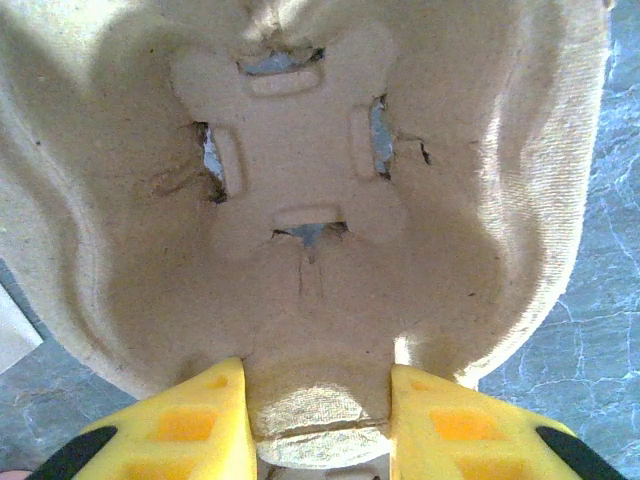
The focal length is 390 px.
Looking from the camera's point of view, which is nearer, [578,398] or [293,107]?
[293,107]

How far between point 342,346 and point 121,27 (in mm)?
79

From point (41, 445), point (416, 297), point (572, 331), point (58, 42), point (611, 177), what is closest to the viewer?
point (58, 42)

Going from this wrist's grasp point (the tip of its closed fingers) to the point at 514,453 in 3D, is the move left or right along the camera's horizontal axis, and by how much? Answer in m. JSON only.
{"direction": "right", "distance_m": 0.028}

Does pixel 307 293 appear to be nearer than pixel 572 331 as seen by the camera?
Yes

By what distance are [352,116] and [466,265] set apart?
0.053 m

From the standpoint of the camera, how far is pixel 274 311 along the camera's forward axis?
95mm

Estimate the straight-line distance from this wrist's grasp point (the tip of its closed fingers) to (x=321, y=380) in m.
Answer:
0.014

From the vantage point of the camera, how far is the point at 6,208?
0.070 metres

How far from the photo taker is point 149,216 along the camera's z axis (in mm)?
92

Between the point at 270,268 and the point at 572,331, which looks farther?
the point at 572,331

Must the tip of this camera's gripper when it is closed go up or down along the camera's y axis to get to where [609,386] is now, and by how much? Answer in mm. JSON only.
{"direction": "down", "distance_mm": 30}

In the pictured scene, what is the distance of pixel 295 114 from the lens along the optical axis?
0.111 metres

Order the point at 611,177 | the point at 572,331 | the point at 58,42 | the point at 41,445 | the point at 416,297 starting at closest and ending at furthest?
the point at 58,42 → the point at 416,297 → the point at 611,177 → the point at 572,331 → the point at 41,445

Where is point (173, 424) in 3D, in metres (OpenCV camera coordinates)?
(-0.027, 0.034, 0.070)

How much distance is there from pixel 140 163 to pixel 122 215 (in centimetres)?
1.3

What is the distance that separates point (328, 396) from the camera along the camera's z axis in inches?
3.14

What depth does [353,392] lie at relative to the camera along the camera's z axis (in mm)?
81

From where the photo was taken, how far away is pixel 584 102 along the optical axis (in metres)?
0.067

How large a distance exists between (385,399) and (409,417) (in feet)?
0.045

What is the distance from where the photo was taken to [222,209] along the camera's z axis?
115 millimetres

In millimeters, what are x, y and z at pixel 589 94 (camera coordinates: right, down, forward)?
(46, -25, 67)

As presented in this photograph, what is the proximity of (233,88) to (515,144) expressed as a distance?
0.073 m

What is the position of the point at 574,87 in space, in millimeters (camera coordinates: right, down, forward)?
(43, -25, 66)

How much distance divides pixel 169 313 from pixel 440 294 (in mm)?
65

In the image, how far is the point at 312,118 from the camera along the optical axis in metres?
0.112

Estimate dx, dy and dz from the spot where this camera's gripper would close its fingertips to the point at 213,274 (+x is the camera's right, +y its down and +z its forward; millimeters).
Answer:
(-30, -25, 12)
